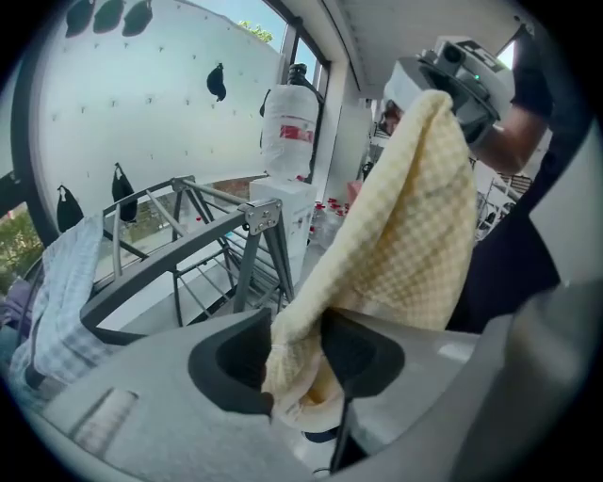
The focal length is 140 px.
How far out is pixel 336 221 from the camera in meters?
1.60

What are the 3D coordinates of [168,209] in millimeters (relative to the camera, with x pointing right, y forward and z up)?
(-822, 708, 189)

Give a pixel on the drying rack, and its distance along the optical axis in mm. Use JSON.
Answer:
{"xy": [263, 216], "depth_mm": 251}

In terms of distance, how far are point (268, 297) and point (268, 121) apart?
2.458ft

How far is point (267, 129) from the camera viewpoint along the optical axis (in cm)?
55.1

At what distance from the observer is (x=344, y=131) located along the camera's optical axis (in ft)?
5.49

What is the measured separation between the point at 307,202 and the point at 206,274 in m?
0.70

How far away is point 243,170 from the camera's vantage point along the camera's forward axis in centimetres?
110.5

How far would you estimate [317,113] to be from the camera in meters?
0.57

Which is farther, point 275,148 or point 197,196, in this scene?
point 275,148

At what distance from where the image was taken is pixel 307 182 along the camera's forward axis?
224.5 centimetres

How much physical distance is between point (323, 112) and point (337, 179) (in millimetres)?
1037

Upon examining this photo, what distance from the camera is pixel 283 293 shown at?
0.56 metres

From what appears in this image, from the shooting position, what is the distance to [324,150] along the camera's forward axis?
1907mm

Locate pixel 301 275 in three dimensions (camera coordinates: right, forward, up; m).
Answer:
(0.025, 1.341, -0.346)

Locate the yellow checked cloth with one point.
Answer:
[406, 216]

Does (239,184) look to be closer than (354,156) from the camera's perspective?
Yes

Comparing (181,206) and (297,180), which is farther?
(181,206)

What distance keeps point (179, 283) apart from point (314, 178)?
2.17 m
